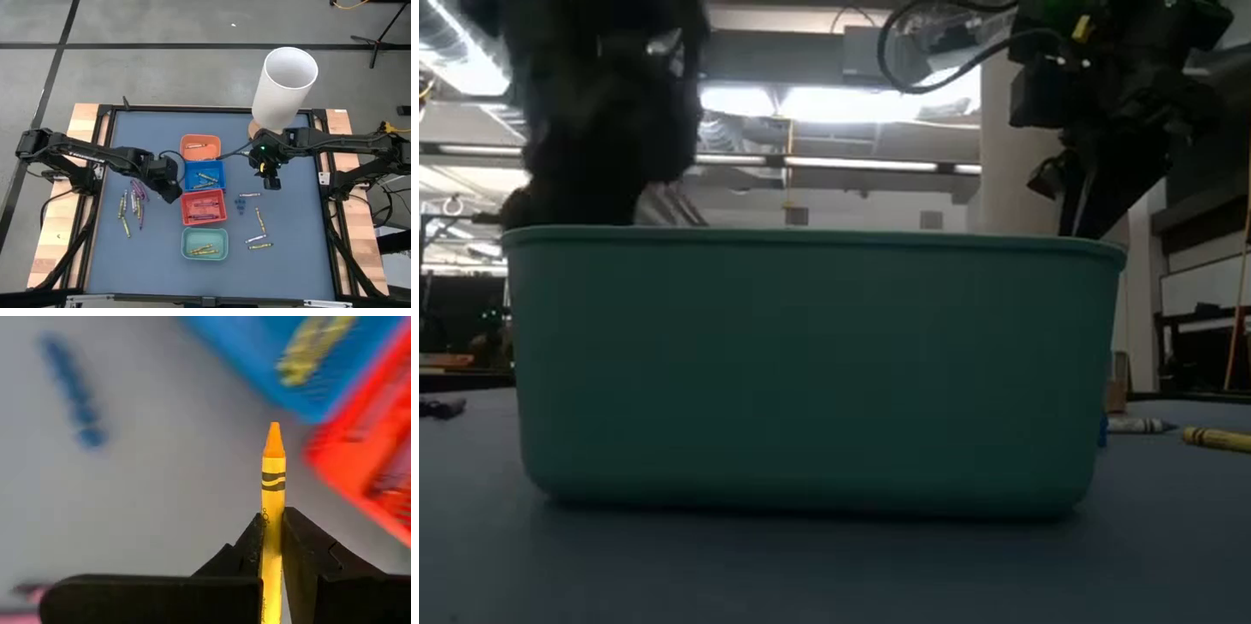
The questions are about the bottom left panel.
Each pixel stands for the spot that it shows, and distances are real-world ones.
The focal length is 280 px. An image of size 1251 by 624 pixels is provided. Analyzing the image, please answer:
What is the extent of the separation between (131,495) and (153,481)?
0.62 inches

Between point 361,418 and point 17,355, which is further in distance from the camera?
point 361,418

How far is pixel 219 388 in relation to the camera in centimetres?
18.0

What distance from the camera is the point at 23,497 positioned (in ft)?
0.571

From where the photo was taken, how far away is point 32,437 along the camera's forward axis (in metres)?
0.171

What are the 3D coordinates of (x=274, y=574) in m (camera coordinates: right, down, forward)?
(0.023, 0.034, 0.089)

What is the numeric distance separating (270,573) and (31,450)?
0.154 metres

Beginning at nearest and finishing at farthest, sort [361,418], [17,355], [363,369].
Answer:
[363,369]
[17,355]
[361,418]

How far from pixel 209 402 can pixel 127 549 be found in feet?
0.356

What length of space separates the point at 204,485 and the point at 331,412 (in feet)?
0.300

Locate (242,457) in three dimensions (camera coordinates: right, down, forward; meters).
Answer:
(0.026, -0.009, 0.186)

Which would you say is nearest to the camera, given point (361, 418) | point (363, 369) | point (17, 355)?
point (363, 369)

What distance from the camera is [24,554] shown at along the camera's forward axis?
0.177m

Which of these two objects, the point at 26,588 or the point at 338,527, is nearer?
the point at 26,588

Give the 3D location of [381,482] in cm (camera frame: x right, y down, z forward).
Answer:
(13.0, 0.9, 19.2)

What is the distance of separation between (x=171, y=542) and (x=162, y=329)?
13.4 centimetres

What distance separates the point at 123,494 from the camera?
0.180 meters

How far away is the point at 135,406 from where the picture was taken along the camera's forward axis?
176 millimetres

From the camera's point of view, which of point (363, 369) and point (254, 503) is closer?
point (363, 369)

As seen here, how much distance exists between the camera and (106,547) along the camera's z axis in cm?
18.2

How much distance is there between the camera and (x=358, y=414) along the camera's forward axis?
189 millimetres

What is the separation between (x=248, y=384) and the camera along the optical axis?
0.182 m

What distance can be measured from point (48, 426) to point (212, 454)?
3.87 inches
